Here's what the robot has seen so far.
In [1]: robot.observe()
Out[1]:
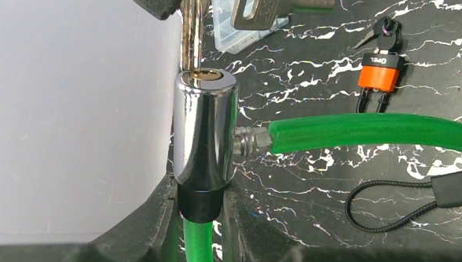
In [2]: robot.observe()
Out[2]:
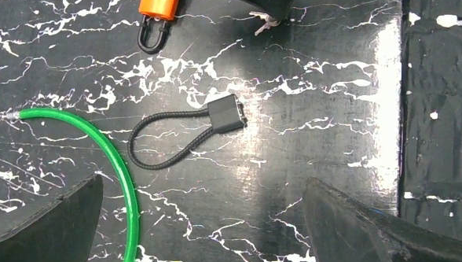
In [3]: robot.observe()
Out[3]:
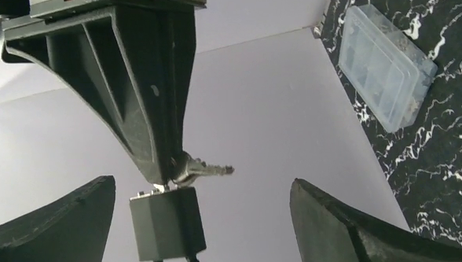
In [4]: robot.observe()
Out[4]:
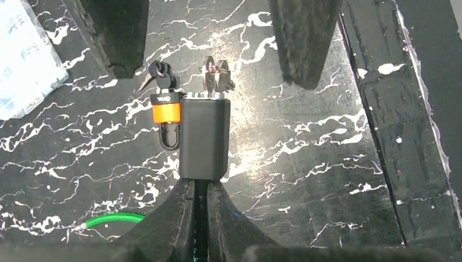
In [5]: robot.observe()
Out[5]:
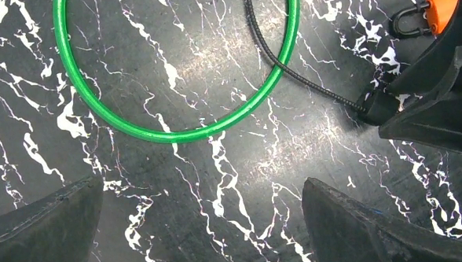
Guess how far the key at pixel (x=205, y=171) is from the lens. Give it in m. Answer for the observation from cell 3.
0.159 m
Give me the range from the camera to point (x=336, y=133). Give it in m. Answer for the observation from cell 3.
0.816 m
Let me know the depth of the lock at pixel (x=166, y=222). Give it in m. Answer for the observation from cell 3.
0.150 m
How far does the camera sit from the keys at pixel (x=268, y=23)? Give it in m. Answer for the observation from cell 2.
0.372 m
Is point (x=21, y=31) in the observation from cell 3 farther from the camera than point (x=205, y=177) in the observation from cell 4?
yes
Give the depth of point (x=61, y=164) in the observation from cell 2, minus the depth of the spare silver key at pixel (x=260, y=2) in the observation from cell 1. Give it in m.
0.299 m
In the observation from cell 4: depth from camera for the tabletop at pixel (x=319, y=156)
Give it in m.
0.458 m
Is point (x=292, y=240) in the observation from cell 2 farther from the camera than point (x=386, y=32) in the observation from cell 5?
no
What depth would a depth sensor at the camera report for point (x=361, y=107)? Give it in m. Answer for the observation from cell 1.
0.454 m
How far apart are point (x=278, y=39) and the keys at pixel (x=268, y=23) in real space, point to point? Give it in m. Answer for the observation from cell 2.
0.021 m
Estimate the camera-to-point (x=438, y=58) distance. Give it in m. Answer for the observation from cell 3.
0.504 m
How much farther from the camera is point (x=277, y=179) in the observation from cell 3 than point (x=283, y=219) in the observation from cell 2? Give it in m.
0.430 m
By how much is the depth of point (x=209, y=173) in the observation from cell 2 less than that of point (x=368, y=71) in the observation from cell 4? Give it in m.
0.082 m
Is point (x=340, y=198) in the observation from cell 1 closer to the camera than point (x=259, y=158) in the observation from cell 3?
yes
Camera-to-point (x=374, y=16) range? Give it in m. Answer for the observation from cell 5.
0.399 m
